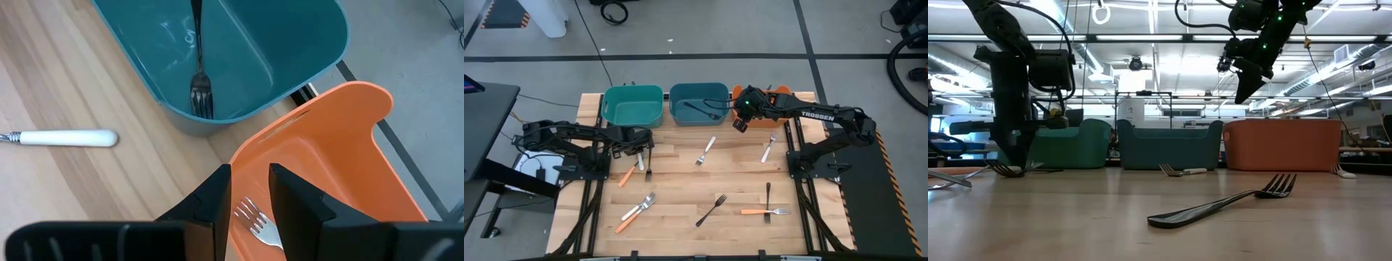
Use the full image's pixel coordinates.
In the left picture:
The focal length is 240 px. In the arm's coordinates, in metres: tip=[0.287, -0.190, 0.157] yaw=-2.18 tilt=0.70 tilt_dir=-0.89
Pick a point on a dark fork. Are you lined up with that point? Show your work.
Dark fork: pixel (198, 65)
Spot straight below the gripper: (206, 191)
Error right in the picture ≈ -0.016 m
Error up in the picture ≈ 0.150 m
Picture right, in the arm's axes = (cos(yaw), sin(yaw)) = (cos(-2.18), sin(-2.18)) = (-0.572, -0.820)
Picture up, in the arm's axes = (-sin(yaw), cos(yaw)) = (0.820, -0.572)
Move = error right × picture right + error up × picture up = -0.016 × (-0.572, -0.820) + 0.150 × (0.820, -0.572) = (0.132, -0.073) m
New position = tip + move = (0.287, -0.190) + (0.132, -0.073) = (0.419, -0.263) m
Length of the move = √(0.132² + (-0.073)²) = 0.151 m
Lined up (within 0.02 m)? 0.151 ≥ 0.02, so no
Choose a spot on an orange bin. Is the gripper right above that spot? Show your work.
Orange bin: pixel (341, 156)
Spot straight below the gripper: (206, 191)
Error right in the picture ≈ 0.154 m
Error up in the picture ≈ 0.041 m
Picture right, in the arm's axes = (cos(yaw), sin(yaw)) = (cos(-2.18), sin(-2.18)) = (-0.572, -0.820)
Picture up, in the arm's axes = (-sin(yaw), cos(yaw)) = (0.820, -0.572)
Move = error right × picture right + error up × picture up = 0.154 × (-0.572, -0.820) + 0.041 × (0.820, -0.572) = (-0.054, -0.150) m
New position = tip + move = (0.287, -0.190) + (-0.054, -0.150) = (0.233, -0.340) m
Length of the move = √((-0.054)² + (-0.150)²) = 0.159 m
Lined up (within 0.02 m)? 0.159 ≥ 0.02, so no
